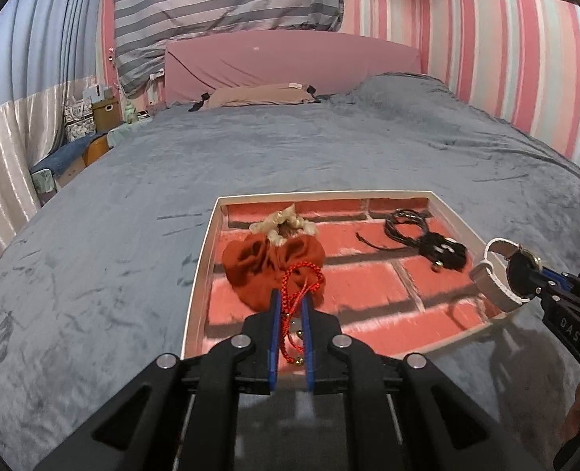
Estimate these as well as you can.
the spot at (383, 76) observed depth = 131.3 cm.
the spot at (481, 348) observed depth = 16.1 cm.
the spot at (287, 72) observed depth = 143.0 cm.
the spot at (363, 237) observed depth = 30.0 cm.
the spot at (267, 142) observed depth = 62.5 cm.
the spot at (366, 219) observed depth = 33.3 cm.
